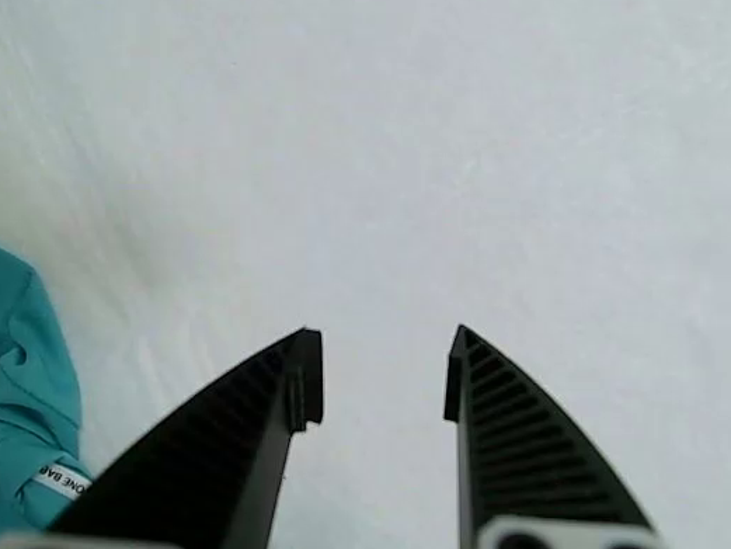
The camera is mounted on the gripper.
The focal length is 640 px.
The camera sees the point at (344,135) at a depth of 9.5 inches.
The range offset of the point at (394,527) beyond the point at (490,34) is 2.0 inches.
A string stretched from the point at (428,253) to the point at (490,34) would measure 3.3 inches.
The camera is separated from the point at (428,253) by 9.8 inches.
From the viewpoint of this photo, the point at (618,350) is 10.0 inches away.
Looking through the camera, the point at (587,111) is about 9.2 inches away.
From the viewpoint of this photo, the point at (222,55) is 9.3 inches away.
